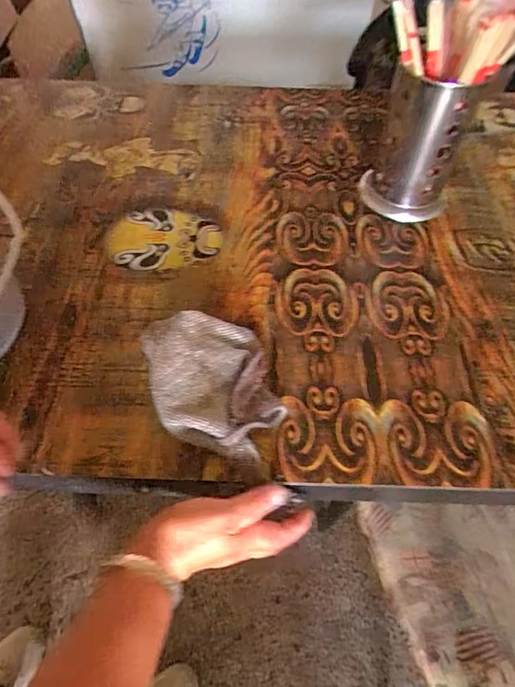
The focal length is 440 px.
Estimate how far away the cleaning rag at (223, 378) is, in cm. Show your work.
Edges: (214, 317), (214, 452)
Physical span ≈ 12.3 cm
Apparent span = 452 − 317 = 135 px
Depth = focal length × physical span / apparent span = 440 × 12.3 / 135 = 40.1 cm
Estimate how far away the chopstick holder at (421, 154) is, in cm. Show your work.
Edges: (440, 81), (394, 221)
Physical span ≈ 18.6 cm
Apparent span = √((440 − 394)² + (221 − 81)²) = 147 px
Depth = focal length × physical span / apparent span = 440 × 18.6 / 147 = 55.7 cm
